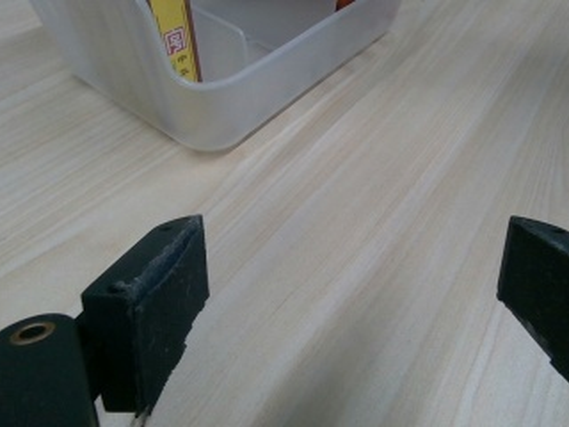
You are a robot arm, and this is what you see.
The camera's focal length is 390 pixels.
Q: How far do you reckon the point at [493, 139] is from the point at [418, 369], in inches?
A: 6.3 in
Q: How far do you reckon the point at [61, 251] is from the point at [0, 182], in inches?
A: 2.2 in
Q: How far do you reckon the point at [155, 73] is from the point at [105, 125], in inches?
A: 2.7 in
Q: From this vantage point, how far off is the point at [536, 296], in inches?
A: 2.6 in
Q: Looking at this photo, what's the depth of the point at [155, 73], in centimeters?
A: 17.2 cm
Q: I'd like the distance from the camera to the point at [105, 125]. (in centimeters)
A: 22.4 cm
